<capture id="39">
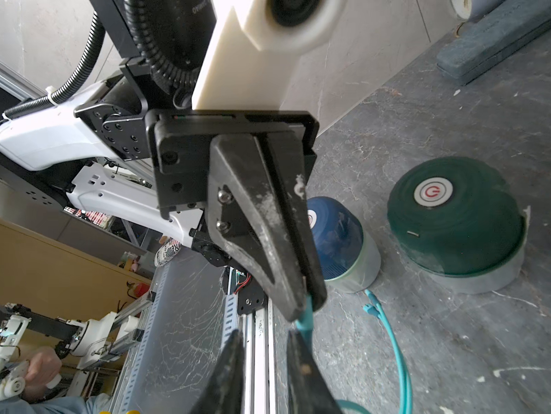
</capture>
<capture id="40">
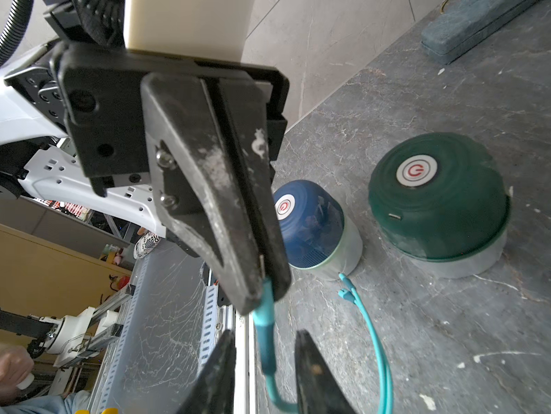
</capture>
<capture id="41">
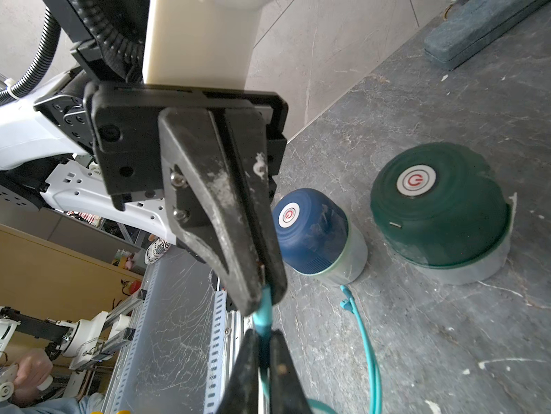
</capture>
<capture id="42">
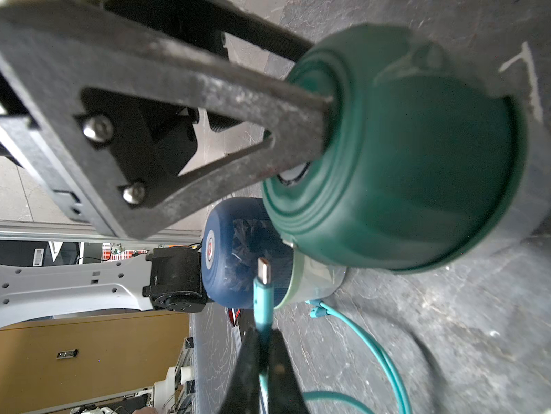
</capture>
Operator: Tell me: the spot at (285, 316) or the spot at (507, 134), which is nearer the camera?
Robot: The spot at (507, 134)
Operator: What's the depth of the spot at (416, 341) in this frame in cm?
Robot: 15.2cm
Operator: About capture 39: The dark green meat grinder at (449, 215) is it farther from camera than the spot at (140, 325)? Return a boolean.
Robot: False
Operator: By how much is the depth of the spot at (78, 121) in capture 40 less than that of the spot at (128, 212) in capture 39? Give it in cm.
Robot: 27.3cm
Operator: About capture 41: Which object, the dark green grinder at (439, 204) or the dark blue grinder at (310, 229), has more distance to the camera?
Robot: The dark blue grinder
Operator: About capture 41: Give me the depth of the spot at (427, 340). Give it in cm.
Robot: 22.2cm
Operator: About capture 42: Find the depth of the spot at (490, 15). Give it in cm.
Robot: 13.3cm
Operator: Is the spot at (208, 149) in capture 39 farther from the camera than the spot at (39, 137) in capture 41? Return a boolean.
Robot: False
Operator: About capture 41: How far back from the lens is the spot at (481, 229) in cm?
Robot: 16.4cm
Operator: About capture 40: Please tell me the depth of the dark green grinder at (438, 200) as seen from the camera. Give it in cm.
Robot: 15.8cm
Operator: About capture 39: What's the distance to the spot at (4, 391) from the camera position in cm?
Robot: 58.6cm
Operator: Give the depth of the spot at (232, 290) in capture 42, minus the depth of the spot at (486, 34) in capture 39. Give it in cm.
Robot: -16.5cm
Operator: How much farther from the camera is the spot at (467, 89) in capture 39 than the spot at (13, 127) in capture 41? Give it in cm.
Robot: 15.0cm
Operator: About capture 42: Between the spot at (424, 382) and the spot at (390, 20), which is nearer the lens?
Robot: The spot at (424, 382)
